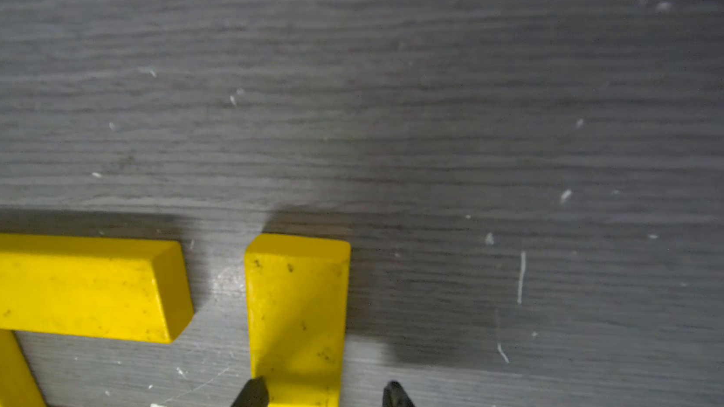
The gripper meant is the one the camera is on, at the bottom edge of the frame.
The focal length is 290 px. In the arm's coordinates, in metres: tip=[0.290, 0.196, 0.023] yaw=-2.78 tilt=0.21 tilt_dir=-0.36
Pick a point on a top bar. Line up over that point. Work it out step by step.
Top bar: at (60, 285)
Spot straight below the gripper: (337, 393)
Error right in the picture: about -0.088 m
Error up in the picture: about 0.032 m
Picture right, in the arm's axes = (cos(yaw), sin(yaw)) = (cos(-2.78), sin(-2.78)) = (-0.935, -0.354)
Picture up, in the arm's axes = (-sin(yaw), cos(yaw)) = (0.354, -0.935)
Move = error right * picture right + error up * picture up = -0.088 * (-0.935, -0.354) + 0.032 * (0.354, -0.935) = (0.094, 0.001) m
Target = tip + move = (0.290, 0.196) + (0.094, 0.001) = (0.384, 0.197) m
Distance to move = sqrt(0.094^2 + 0.001^2) = 0.094 m
Already lined up (within 0.02 m)? 0.094 >= 0.02, so no
